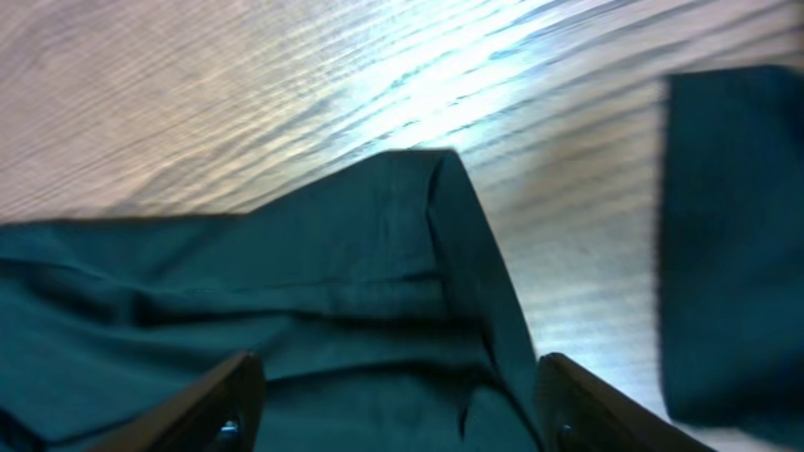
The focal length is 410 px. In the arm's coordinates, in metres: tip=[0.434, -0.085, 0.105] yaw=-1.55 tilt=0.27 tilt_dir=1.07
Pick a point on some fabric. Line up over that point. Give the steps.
Fabric: pixel (347, 281)
Going straight down, the gripper lands at: (451, 233)
Error right in the image ≈ -0.055 m
Error up in the image ≈ -0.032 m
Image right, in the arm's axes = (cos(yaw), sin(yaw)) = (cos(-1.55), sin(-1.55)) = (0.021, -1.000)
Image up, in the arm's axes = (-sin(yaw), cos(yaw)) = (1.000, 0.021)
Move = error right × image right + error up × image up = -0.055 × (0.021, -1.000) + (-0.032) × (1.000, 0.021) = (-0.033, 0.054) m
Goal = tip + move = (0.434, -0.085) + (-0.033, 0.054) = (0.401, -0.031) m
Distance to move = √((-0.033)² + 0.054²) = 0.063 m
Lined up already (within 0.02 m)? 0.063 ≥ 0.02, so no
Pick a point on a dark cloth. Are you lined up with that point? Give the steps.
Dark cloth: pixel (733, 199)
Going straight down, the gripper lands at: (451, 233)
Error right in the image ≈ 0.112 m
Error up in the image ≈ 0.024 m
Image right, in the arm's axes = (cos(yaw), sin(yaw)) = (cos(-1.55), sin(-1.55)) = (0.021, -1.000)
Image up, in the arm's axes = (-sin(yaw), cos(yaw)) = (1.000, 0.021)
Move = error right × image right + error up × image up = 0.112 × (0.021, -1.000) + 0.024 × (1.000, 0.021) = (0.026, -0.111) m
Goal = tip + move = (0.434, -0.085) + (0.026, -0.111) = (0.460, -0.196) m
Distance to move = √(0.026² + (-0.111)²) = 0.114 m
Lined up (within 0.02 m)? 0.114 ≥ 0.02, so no
